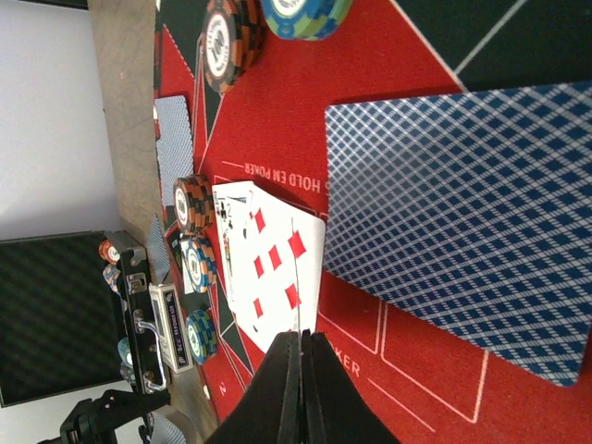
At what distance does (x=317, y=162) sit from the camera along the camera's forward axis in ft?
0.460

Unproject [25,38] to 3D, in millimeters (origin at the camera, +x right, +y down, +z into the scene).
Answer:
(-463, -316, 616)

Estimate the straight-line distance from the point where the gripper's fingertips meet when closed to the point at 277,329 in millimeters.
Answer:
96

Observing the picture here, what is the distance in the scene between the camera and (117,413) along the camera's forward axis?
38.8 cm

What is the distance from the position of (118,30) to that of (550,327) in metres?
0.509

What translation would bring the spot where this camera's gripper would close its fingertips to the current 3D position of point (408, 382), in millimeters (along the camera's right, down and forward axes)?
(36, 18, 23)

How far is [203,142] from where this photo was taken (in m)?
0.241

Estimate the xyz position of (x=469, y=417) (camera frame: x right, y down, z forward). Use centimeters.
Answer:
(4.9, 5.5, 10.0)

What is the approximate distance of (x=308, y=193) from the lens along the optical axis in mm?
148

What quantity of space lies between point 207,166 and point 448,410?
0.636ft

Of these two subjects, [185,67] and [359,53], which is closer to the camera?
[359,53]

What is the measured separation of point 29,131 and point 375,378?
745 mm

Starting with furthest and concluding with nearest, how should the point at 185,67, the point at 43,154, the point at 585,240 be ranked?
1. the point at 43,154
2. the point at 185,67
3. the point at 585,240

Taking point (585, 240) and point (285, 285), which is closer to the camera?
point (585, 240)

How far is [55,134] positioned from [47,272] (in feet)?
0.828

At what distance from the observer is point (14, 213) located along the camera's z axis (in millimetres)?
640

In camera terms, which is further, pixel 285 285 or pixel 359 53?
pixel 285 285

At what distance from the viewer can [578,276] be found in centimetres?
7.2

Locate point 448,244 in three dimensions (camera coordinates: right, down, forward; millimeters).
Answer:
(41, 6, 96)

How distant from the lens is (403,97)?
102 mm

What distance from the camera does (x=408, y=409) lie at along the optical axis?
0.393ft

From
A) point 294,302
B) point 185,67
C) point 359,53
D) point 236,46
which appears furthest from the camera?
point 185,67

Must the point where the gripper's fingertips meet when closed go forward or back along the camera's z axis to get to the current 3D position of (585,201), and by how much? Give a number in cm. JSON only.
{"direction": "back", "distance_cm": 2.6}

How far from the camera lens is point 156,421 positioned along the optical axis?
1.309 ft

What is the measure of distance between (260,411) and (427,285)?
6.6cm

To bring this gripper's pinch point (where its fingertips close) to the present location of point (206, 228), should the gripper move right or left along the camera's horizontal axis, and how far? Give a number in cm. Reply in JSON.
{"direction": "left", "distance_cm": 6.3}

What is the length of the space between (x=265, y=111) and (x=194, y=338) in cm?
20.0
